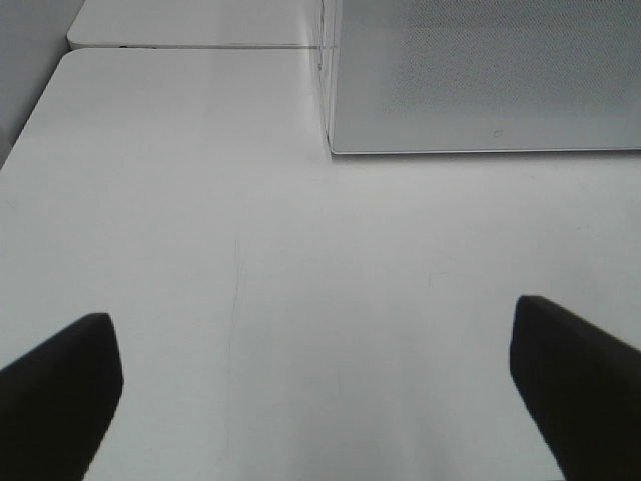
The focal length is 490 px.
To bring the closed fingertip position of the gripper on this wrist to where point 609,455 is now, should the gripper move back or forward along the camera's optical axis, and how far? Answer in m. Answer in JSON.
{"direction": "back", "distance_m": 0.034}

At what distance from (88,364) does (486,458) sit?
308mm

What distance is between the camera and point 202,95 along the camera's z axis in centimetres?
61.2

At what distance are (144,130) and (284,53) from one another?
23.2 cm

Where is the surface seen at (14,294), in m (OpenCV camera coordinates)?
(-0.252, 0.062, 0.413)

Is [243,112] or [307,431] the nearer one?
[307,431]

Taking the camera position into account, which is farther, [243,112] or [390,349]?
[243,112]

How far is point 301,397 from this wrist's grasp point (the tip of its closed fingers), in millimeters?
257

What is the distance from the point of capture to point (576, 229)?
476 millimetres

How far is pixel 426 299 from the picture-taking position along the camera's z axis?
41.9 cm

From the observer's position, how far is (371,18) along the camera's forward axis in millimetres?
411

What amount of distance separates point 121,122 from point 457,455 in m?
0.480

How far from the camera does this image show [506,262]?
1.469 feet

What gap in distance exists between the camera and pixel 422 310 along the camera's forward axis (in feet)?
1.349

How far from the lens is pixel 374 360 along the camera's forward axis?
38.0cm

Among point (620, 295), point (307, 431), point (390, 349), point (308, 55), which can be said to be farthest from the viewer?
point (308, 55)

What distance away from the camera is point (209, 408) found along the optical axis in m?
0.352

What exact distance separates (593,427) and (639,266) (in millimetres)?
428

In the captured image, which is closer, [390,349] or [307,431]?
[307,431]

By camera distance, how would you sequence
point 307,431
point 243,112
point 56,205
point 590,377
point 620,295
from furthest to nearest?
point 243,112, point 56,205, point 620,295, point 307,431, point 590,377

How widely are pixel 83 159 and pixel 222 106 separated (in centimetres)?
16.8

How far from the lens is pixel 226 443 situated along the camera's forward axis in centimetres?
33.7

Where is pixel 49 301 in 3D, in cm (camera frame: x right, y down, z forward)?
(-22.1, 6.8, 40.9)

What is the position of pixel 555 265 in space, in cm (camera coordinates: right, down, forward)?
(21.2, 4.1, 44.7)

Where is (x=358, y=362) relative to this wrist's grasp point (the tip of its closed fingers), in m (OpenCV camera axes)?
(0.030, 0.078, 0.258)

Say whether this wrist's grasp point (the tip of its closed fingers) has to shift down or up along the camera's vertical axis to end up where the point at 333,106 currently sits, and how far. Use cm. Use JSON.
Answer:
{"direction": "up", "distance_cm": 14.1}

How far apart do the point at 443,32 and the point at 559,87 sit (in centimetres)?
13.7
